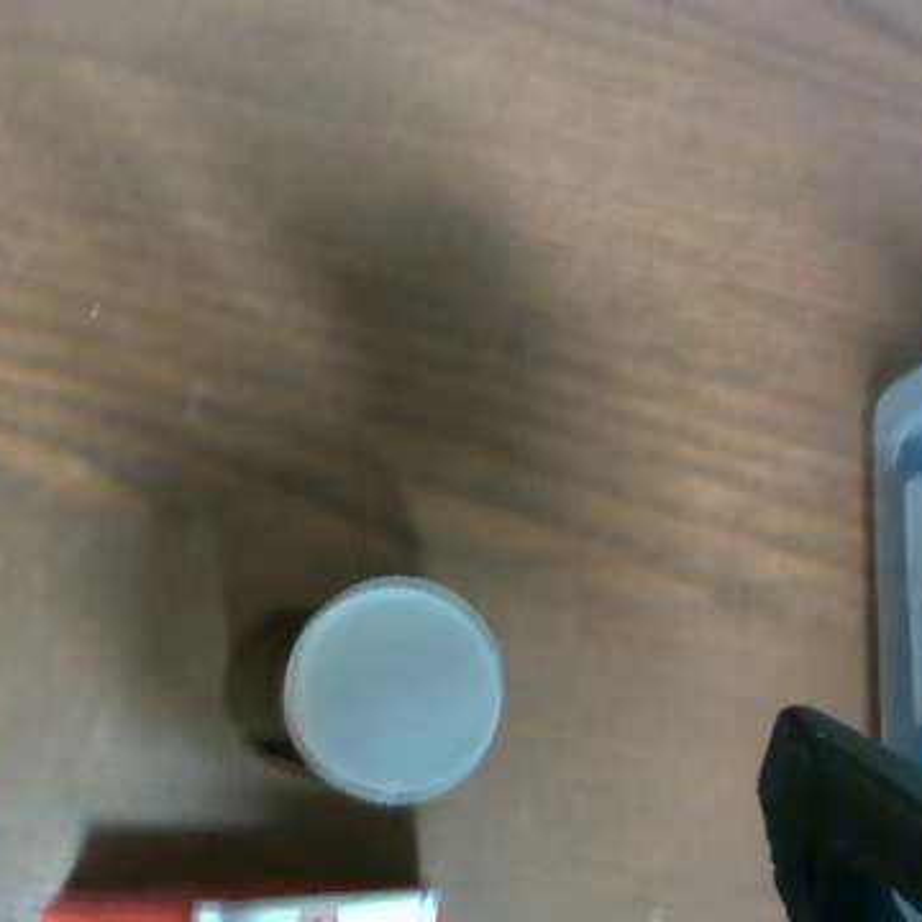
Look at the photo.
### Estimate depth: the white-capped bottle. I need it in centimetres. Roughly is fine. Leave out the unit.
12

